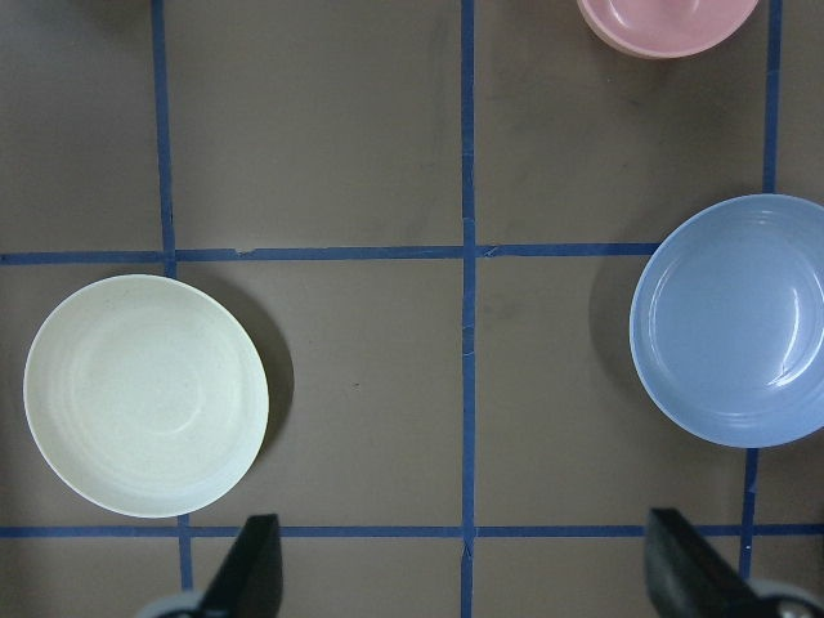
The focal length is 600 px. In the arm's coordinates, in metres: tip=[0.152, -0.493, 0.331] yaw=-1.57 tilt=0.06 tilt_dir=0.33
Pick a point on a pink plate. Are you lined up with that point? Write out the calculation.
Pink plate: at (645, 28)
Where the gripper would land: (438, 356)
Offset right in the picture ~ 0.163 m
Offset up in the picture ~ 0.250 m
Picture right, in the arm's axes = (cos(yaw), sin(yaw)) = (cos(-1.57), sin(-1.57)) = (0.001, -1.000)
Picture up, in the arm's axes = (-sin(yaw), cos(yaw)) = (1.000, 0.001)
Move = offset right * picture right + offset up * picture up = 0.163 * (0.001, -1.000) + 0.250 * (1.000, 0.001) = (0.250, -0.163) m
New position = tip + move = (0.152, -0.493) + (0.250, -0.163) = (0.402, -0.656) m
Distance to move = sqrt(0.250**2 + (-0.163)**2) = 0.298 m
Lined up (within 0.02 m)? 0.298 >= 0.02, so no
